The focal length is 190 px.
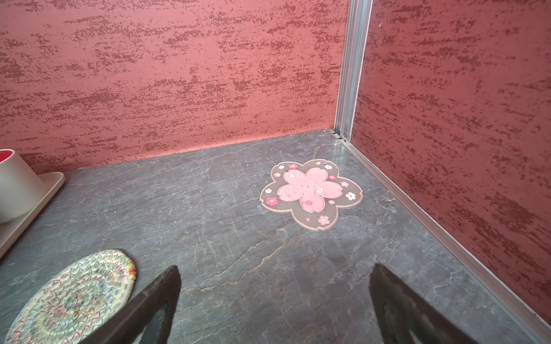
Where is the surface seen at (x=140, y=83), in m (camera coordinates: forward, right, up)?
(0.377, -0.257, 0.152)

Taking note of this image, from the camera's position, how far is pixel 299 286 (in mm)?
202

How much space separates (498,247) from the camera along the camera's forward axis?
23.4 centimetres

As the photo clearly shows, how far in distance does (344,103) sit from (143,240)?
470mm

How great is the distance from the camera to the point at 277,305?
0.621ft

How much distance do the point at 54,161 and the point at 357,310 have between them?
62.5 cm

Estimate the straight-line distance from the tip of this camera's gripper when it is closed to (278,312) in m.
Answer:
0.12

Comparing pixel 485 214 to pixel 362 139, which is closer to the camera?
pixel 485 214

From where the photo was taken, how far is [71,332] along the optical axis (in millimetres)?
183

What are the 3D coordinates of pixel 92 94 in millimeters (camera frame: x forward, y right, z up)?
(371, -345, 131)

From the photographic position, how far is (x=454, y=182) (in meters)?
0.27

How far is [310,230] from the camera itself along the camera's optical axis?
25.3 cm

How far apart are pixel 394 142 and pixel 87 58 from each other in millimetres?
577

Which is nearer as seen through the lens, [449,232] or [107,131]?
[449,232]

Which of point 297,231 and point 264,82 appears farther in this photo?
point 264,82

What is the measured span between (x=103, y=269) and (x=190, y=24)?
0.38 metres

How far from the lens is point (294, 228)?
0.26 meters

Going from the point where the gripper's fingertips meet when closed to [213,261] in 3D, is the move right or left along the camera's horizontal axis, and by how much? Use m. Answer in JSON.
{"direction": "left", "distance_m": 0.069}

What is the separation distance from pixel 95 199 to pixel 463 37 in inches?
22.88

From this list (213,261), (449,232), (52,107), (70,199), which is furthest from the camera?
(52,107)

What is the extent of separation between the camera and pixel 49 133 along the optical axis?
0.39m

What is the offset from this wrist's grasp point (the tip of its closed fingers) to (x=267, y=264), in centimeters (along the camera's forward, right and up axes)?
(12.8, -0.5, -5.4)

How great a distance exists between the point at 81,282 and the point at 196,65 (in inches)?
14.03

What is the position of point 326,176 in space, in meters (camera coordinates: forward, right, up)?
(0.334, 0.093, -0.015)

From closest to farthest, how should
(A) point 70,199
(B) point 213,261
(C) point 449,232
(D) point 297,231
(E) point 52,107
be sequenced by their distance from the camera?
(B) point 213,261 → (D) point 297,231 → (C) point 449,232 → (A) point 70,199 → (E) point 52,107

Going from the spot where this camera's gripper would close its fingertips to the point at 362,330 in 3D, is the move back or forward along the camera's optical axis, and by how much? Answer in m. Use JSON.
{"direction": "forward", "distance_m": 0.075}

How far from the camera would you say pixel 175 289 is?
0.09 meters
